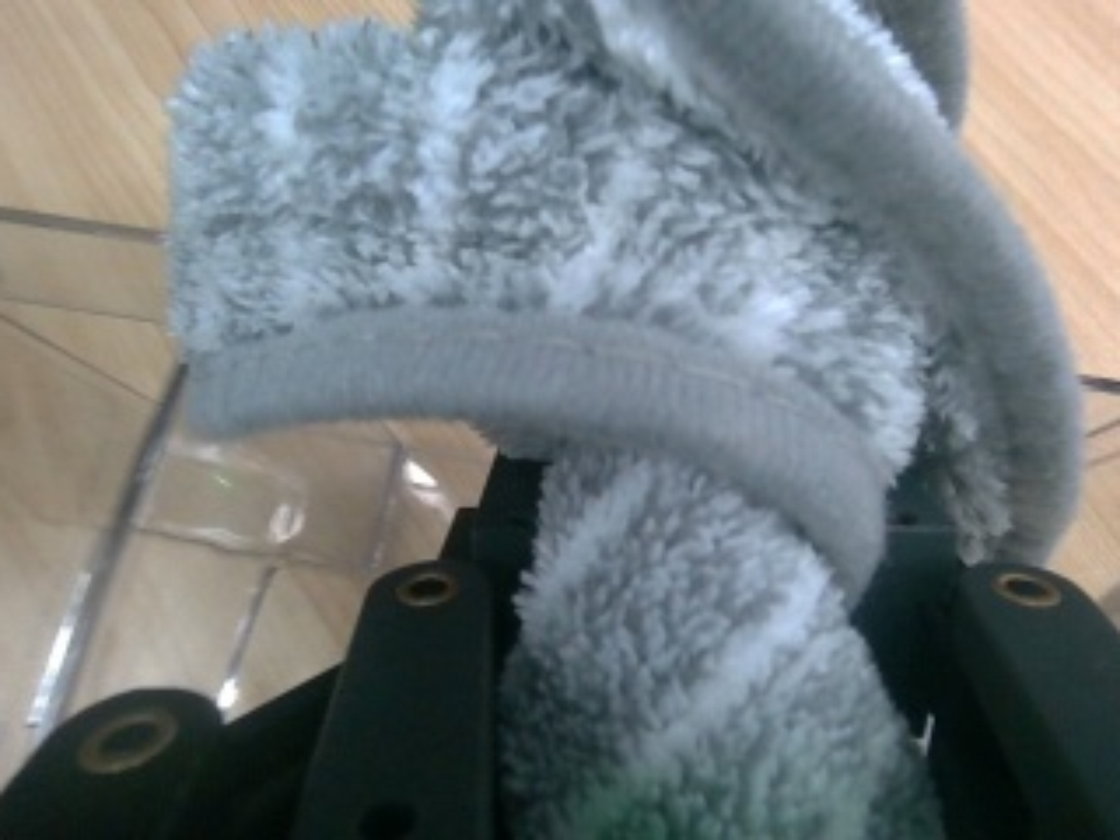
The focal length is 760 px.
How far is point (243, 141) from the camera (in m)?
0.072
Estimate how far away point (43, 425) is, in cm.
23.7
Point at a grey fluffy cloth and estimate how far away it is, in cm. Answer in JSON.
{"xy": [603, 225], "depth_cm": 6.8}
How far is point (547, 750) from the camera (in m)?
0.068
